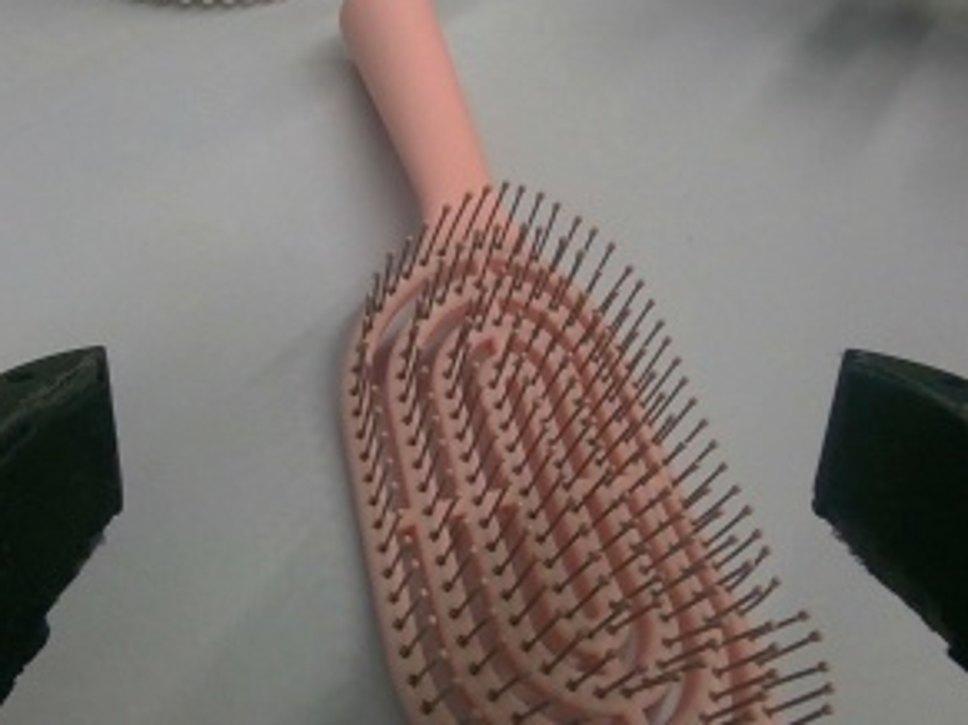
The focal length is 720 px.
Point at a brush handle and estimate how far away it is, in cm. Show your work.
Location: (390, 24)
Opposite edges: (379, 109), (455, 75)
Size in the image = sqrt((455 - 379)^2 + (109 - 75)^2) = 83 px
Actual size: about 2.4 cm
Depth = focal length * actual size / size in the image = 720 * 2.4 / 83 = 20.8 cm
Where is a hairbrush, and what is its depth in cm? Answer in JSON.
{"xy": [567, 553], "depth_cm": 14.2}
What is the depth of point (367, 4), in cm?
21.8
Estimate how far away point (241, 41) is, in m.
0.241
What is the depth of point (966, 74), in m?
0.323
